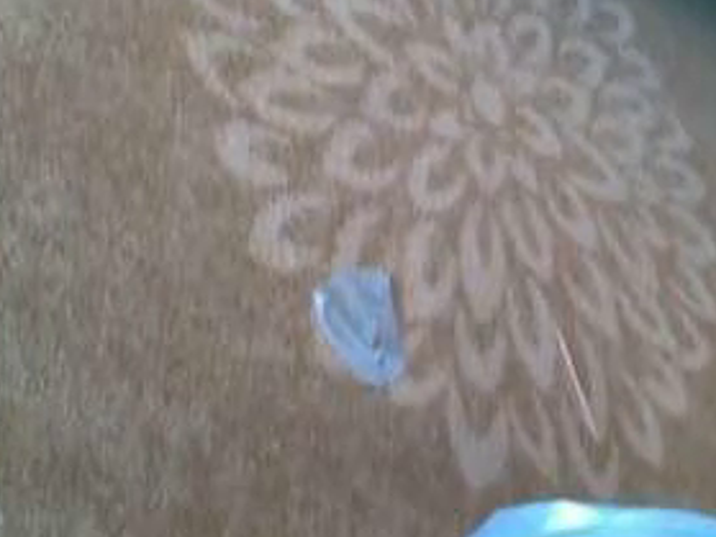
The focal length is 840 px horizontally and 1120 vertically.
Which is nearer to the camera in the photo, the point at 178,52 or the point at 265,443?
the point at 265,443

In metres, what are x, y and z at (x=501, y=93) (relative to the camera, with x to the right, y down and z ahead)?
(0.107, -0.096, 0.614)

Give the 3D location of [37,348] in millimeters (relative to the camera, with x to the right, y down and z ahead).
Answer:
(-144, 28, 390)

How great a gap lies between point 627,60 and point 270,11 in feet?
1.109

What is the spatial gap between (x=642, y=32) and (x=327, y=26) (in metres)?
0.336

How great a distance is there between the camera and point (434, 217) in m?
0.536

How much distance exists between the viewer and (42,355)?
1.277 ft

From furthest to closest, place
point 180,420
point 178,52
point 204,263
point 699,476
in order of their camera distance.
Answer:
point 699,476 > point 178,52 > point 204,263 > point 180,420

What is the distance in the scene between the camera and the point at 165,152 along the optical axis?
1.513ft

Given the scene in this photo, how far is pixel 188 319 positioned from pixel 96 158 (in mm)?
79

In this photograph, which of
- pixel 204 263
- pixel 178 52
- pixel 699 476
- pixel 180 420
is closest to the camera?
pixel 180 420

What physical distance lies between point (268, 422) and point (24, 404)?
0.374 feet

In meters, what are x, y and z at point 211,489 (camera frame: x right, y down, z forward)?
(-0.069, 0.079, 0.403)

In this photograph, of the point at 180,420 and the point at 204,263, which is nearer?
the point at 180,420

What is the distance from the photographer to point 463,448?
1.568 feet

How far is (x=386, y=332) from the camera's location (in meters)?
0.484

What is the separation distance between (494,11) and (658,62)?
0.604 ft

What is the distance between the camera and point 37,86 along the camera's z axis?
440 millimetres

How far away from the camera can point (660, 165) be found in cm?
67.8

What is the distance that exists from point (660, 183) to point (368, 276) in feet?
0.998

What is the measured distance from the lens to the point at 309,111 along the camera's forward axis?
522 millimetres

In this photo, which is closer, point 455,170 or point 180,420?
point 180,420

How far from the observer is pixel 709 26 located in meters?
0.802
